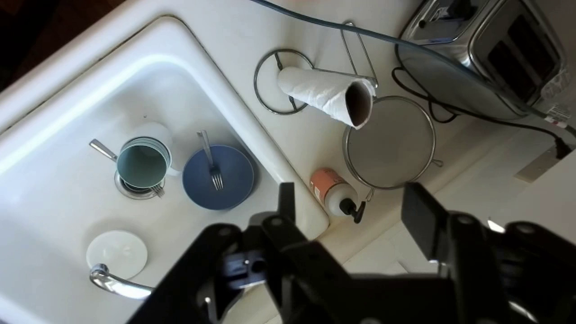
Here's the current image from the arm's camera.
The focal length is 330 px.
checking depth order, pixel (283, 16) or the strainer @ (391, 144) nearer the camera?
pixel (283, 16)

Depth to pixel (312, 222), please. Answer in inches. Number only.
30.0

Compare the depth of pixel (267, 44) and pixel (506, 305); which is closer to the camera?
pixel (506, 305)

Give an estimate of the distance between the strainer @ (391, 144) and the orange soap bottle @ (328, 189). Answer in inches. Number only.
8.0

what is distance of the orange soap bottle @ (328, 189) to the camera
Answer in inches. Number only.
25.8

Find the depth of pixel (125, 75). Answer in inches. Number only.
22.2

What's the range from the camera to pixel (239, 107) in inches? Number only.
24.9

How far do you reckon pixel (506, 305) is from pixel (283, 16) in inches? Number only.
24.2

